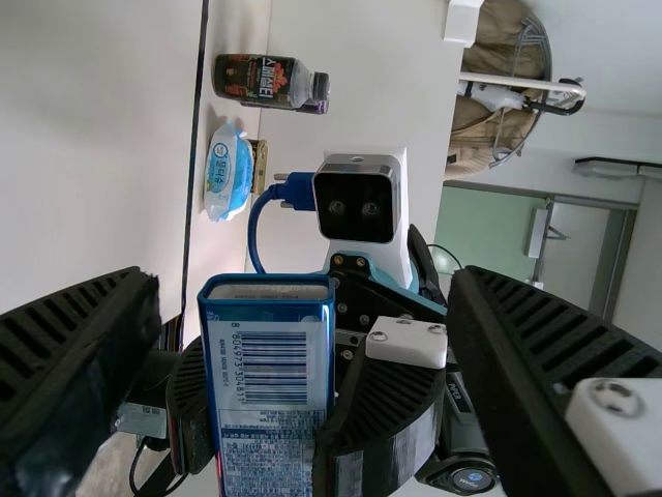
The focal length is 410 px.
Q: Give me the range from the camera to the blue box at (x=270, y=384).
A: About 11.8 cm.
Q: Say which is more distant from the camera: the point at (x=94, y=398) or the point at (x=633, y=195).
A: The point at (x=633, y=195).
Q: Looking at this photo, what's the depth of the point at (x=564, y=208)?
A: About 256.8 cm.
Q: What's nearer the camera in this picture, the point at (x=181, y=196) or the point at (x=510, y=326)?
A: The point at (x=510, y=326).
